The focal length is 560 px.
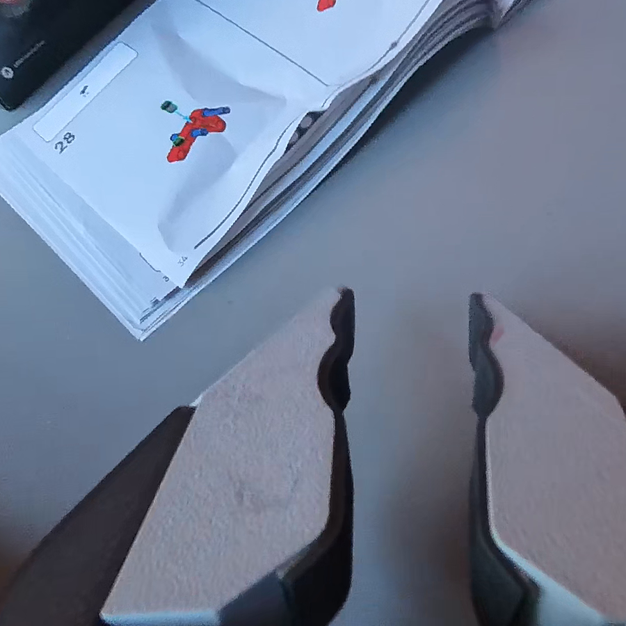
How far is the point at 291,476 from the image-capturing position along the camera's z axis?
81 millimetres

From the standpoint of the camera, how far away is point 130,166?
0.790 ft

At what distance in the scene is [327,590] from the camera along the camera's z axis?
7.2 cm

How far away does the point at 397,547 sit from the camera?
15.1 centimetres

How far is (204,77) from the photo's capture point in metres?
0.249

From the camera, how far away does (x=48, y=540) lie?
7.8 centimetres

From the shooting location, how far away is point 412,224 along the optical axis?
0.661ft

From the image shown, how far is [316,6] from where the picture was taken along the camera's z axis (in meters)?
0.237

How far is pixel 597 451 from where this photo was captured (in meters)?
0.077
